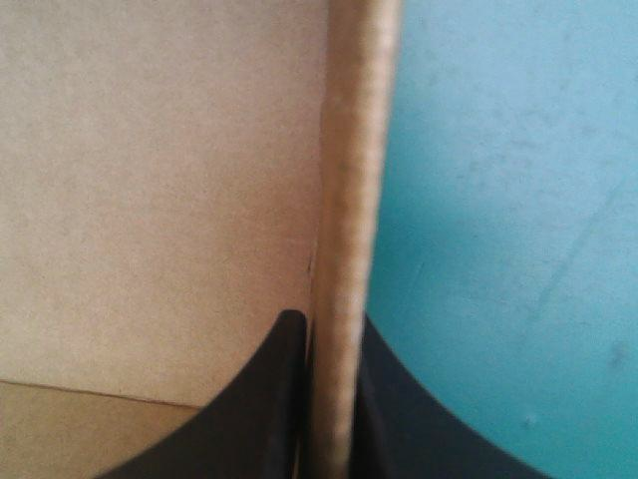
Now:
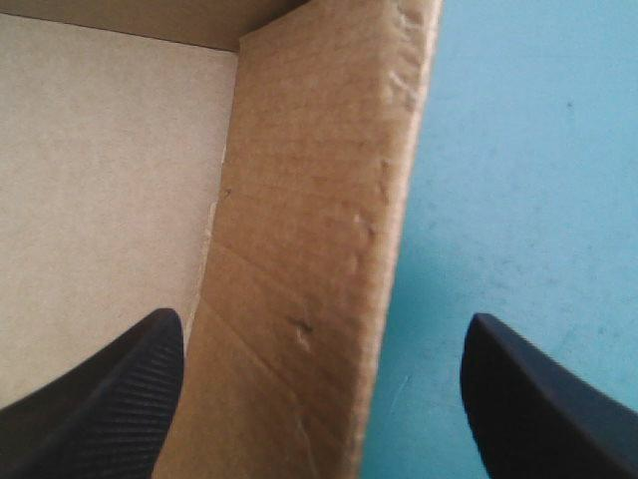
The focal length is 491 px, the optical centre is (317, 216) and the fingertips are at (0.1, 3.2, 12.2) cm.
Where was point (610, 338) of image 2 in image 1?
out of view
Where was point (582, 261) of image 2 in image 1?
[629, 98]
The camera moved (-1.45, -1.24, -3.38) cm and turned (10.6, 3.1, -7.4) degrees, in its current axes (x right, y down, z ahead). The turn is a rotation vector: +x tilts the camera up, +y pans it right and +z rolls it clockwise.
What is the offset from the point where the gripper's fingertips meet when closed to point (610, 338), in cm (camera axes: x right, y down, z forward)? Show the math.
Match in image 1: out of view, so can't triangulate
Depth by eye ≈ 18.9 cm
Right of the camera ≈ 11.1 cm
Down from the camera ≈ 4.6 cm
From the fingertips = (right, down, depth) - fingertips = (11.1, 4.6, 18.9) - (0.1, 3.2, 12.2) = (11.0, 1.4, 6.7) cm
Between the fingers? no
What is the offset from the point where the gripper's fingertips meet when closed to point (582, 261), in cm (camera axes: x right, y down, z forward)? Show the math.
Match in image 1: (629, 98)
Lens distortion: small
Corrected for the turn = (629, 98) rotated by (-10.6, -3.1, 7.4) degrees = (594, 230)
Parallax in y = 230 - 261 = -31 px
Pixels from centre = 230 - 216 = 14 px
Depth = (focal length × move down - pixels from centre × move ahead) / parallax = (491 × (-1.24) - 14 × (-3.38)) / (-31) = (-608.84 - (-47.32)) / (-31) = -561.52 / (-31) = 18.1 cm
Right of the camera = (x - centre x) × depth / focal length = (582 - 317) × 18.1 / 491 = 9.8 cm
Down from the camera = (y - centre y) × depth / focal length = (261 - 216) × 18.1 / 491 = 1.7 cm
From the fingertips = (right, down, depth) - fingertips = (9.8, 1.7, 18.1) - (0.1, 3.2, 12.2) = (9.7, -1.5, 5.9) cm
Between the fingers? no
